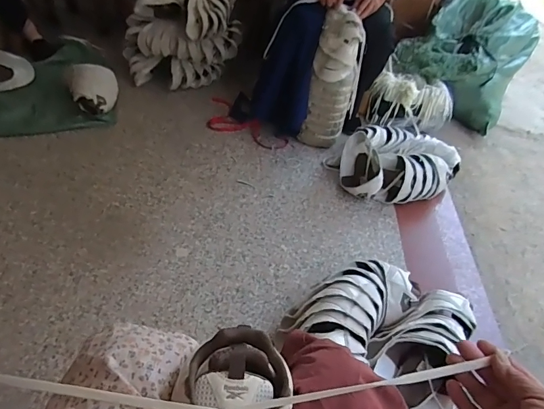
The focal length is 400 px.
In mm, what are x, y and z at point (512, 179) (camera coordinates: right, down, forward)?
(1046, -108, 1760)

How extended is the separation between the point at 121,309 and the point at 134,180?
47.4cm

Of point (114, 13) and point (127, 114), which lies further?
point (114, 13)

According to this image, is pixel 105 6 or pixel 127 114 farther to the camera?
pixel 105 6

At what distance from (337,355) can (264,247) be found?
69.1 centimetres

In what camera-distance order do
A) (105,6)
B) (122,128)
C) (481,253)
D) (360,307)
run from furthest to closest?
(105,6)
(122,128)
(481,253)
(360,307)

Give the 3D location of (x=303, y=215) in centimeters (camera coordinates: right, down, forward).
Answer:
(9.9, 3.6, 126.4)

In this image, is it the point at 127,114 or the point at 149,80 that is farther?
the point at 149,80

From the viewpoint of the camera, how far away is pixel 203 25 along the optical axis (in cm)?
157.8

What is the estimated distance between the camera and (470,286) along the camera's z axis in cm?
114.7

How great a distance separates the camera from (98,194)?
1196mm

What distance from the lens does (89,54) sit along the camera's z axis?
6.043ft

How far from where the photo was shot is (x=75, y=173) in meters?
1.249

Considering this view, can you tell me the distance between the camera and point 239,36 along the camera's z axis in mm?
1869

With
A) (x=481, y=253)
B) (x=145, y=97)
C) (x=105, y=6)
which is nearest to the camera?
(x=481, y=253)

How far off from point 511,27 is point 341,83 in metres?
1.276

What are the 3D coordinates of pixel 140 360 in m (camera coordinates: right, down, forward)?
(-0.136, 0.161, 0.403)

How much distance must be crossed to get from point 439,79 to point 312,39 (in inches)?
31.32

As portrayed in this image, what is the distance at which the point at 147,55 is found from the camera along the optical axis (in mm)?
1725

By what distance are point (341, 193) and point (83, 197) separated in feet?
2.703

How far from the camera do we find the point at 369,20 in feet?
5.002

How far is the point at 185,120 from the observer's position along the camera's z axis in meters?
1.566

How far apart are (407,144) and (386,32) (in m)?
0.423
